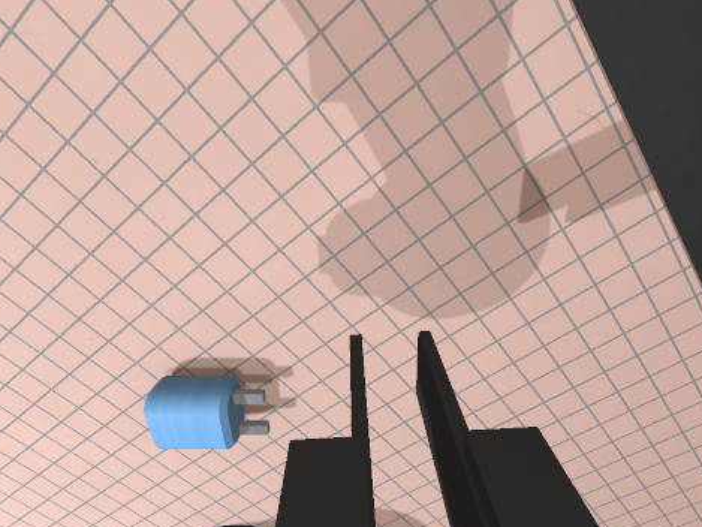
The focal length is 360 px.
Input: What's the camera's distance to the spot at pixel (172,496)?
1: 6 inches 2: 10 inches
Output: 2
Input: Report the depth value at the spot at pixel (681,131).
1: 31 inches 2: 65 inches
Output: 1
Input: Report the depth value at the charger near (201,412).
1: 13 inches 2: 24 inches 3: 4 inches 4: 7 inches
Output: 4
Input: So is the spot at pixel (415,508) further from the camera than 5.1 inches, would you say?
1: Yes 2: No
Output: 1
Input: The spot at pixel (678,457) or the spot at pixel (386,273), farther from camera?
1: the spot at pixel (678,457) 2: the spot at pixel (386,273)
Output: 1
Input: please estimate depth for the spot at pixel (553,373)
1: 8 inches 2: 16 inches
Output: 1
